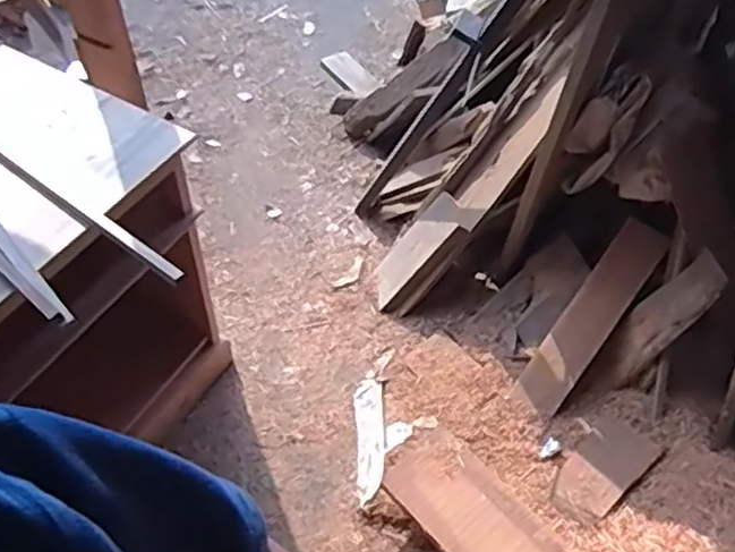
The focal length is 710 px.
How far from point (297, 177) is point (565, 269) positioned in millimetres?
980

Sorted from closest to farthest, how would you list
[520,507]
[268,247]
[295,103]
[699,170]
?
[520,507], [699,170], [268,247], [295,103]

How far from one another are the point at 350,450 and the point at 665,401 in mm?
745

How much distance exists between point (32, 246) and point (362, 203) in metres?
1.20

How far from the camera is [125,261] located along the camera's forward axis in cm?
126.9

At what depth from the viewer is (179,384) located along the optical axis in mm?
1738

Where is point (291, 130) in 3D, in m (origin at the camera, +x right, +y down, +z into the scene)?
(-0.264, -0.512, 2.550)

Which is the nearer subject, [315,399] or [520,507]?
[520,507]

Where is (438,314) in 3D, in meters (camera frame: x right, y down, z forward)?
(0.191, 0.102, 1.890)

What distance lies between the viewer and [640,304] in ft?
5.27

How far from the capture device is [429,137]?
6.706 feet

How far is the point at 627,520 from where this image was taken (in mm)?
1472

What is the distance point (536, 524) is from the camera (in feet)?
4.56

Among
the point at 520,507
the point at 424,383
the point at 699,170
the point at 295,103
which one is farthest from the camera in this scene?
the point at 295,103

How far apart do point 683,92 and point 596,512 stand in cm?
90.6

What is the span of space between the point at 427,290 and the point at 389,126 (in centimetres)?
66.8

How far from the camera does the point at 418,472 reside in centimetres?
146.6

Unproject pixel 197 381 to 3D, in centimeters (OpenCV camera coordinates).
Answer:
(-40.6, 25.4, 175.4)

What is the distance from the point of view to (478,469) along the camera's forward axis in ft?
4.84

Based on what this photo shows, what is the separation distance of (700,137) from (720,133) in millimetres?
73

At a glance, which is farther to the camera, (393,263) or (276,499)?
(393,263)

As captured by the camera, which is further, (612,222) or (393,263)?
(393,263)

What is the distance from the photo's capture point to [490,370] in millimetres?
1752
